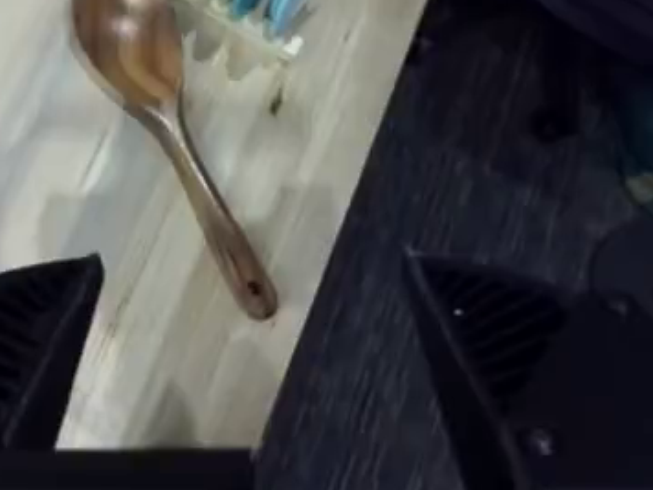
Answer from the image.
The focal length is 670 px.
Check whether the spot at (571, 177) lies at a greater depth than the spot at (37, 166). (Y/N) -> Y
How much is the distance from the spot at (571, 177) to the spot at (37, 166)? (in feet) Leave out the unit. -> 4.7
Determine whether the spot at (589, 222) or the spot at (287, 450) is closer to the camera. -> spot at (287, 450)
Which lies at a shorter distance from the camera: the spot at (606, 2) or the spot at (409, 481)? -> spot at (606, 2)
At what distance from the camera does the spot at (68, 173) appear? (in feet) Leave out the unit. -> 1.4
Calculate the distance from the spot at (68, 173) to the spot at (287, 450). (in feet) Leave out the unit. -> 3.4
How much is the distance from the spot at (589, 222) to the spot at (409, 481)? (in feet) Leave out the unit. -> 2.4
